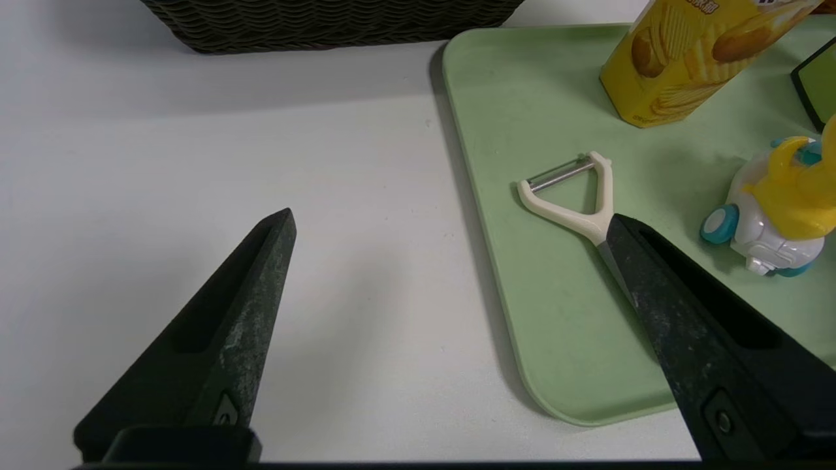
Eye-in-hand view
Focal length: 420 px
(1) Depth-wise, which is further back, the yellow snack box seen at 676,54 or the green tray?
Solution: the green tray
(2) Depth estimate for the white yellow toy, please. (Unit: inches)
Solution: 9.3 inches
